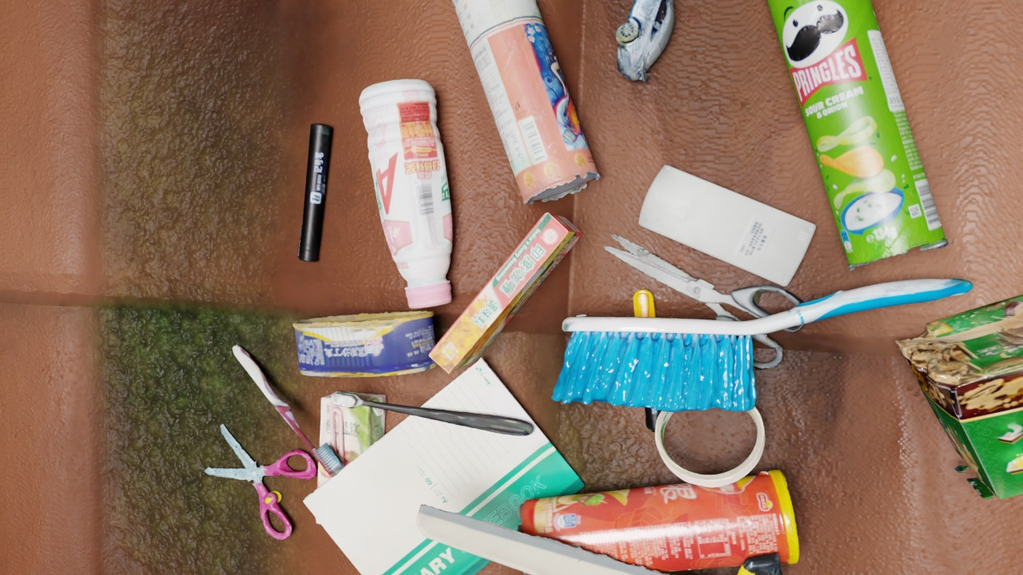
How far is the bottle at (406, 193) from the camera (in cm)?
65.6
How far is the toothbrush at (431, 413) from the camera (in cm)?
64.3
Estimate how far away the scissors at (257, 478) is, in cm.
73.6
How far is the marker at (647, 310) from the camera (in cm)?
62.9
